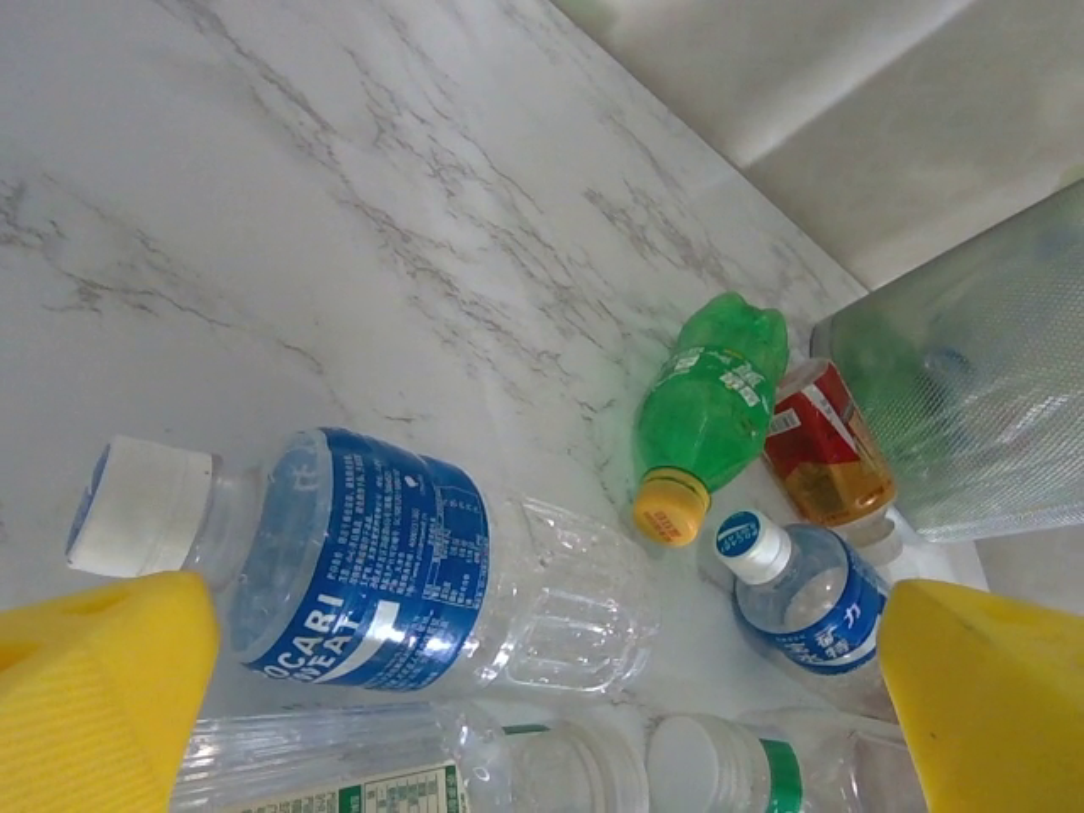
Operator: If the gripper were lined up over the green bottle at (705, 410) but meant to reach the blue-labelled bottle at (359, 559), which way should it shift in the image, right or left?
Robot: left
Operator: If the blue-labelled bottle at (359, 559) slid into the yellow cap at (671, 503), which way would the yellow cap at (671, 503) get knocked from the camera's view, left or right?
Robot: right
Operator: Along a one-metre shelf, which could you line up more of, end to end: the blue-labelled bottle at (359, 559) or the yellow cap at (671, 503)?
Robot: the yellow cap
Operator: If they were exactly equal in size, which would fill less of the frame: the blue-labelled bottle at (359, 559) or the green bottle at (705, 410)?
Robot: the green bottle
